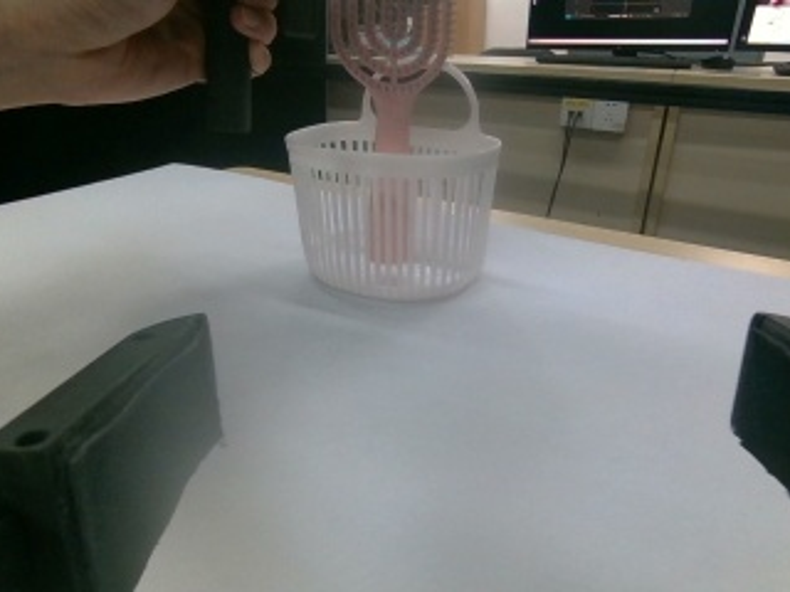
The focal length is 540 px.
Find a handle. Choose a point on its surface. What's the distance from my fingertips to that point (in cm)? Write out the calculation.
Where the fingertips would meet: pixel (468, 336), depth ≈ 11.2 cm
Handle: pixel (228, 67), depth ≈ 28.2 cm
Forward = object depth − fingertip depth = 28.2 − 11.2 = 17.0 cm
Right of the fingertips ≈ -11.3 cm
Down from the fingertips ≈ -13.0 cm
Straight-line distance = √(forward² + right² + down²) = √(17.0² + (-11.3)² + (-13.0)²) = 24.2 cm
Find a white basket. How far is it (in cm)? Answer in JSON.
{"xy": [393, 208], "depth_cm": 30.8}
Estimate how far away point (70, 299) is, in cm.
34.0
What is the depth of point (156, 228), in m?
0.461
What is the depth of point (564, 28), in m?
1.708
